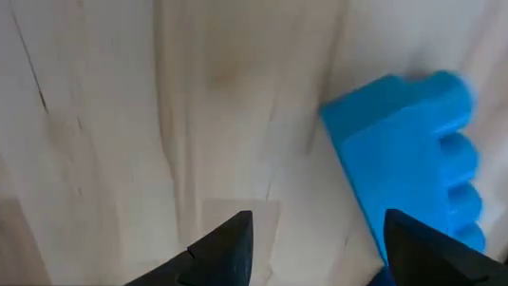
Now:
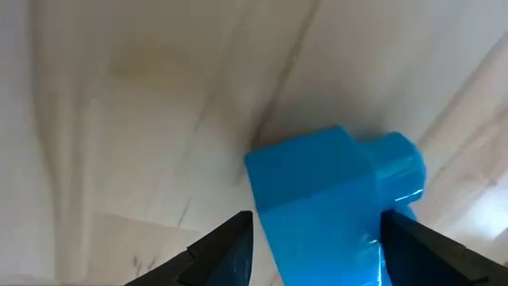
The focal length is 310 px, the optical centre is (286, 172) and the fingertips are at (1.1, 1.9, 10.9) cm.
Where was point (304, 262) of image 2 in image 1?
[382, 181]
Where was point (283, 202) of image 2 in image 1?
[359, 131]
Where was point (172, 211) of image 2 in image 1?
[260, 186]
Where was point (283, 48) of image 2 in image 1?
[331, 24]
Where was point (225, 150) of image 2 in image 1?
[297, 121]
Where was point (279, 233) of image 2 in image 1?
[357, 163]
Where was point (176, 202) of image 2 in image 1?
[262, 178]
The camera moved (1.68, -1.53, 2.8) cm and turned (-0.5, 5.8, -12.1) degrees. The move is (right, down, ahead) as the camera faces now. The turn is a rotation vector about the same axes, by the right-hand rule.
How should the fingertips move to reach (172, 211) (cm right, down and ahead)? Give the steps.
Match in image 1: (260, 186)
Lens distortion: small
Without the rotation = (260, 186) rotated by (0.5, -5.8, 12.1) degrees = (226, 174)
Disparity in x = 226 − 172 = 54 px
Pixels from centre = 226 − 286 = -60 px
Depth = (focal length × move right − pixels from centre × move ahead) / disparity = (310 × 1.68 − (-60) × 2.8) / 54 = (520.8 − (-168)) / 54 = 688.8 / 54 = 12.8 cm
Right of the camera = (x − centre x) × depth / focal length = (172 − 286) × 12.8 / 310 = -4.7 cm
Down from the camera = (y − centre y) × depth / focal length = (211 − 172) × 12.8 / 310 = 1.6 cm
From the fingertips = (right, down, depth) − fingertips = (-4.7, 1.6, 12.8) − (1.1, 1.9, 10.9) = (-5.8, -0.3, 1.9) cm
Between the fingers? no
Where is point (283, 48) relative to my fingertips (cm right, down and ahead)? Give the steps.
Match in image 1: (331, 24)
Lens distortion: small
Without the rotation = (331, 24) rotated by (0.5, -5.8, 12.1) degrees = (330, 32)
Disparity in x = 330 − 283 = 47 px
Pixels from centre = 330 − 286 = 44 px
Depth = (focal length × move right − pixels from centre × move ahead) / disparity = (310 × 1.68 − 44 × 2.8) / 47 = (520.8 − 123.2) / 47 = 397.6 / 47 = 8.5 cm
Right of the camera = (x − centre x) × depth / focal length = (283 − 286) × 8.5 / 310 = -0.1 cm
Down from the camera = (y − centre y) × depth / focal length = (48 − 172) × 8.5 / 310 = -3.4 cm
From the fingertips = (right, down, depth) − fingertips = (-0.1, -3.4, 8.5) − (1.1, 1.9, 10.9) = (-1.2, -5.3, -2.4) cm
Between the fingers? no
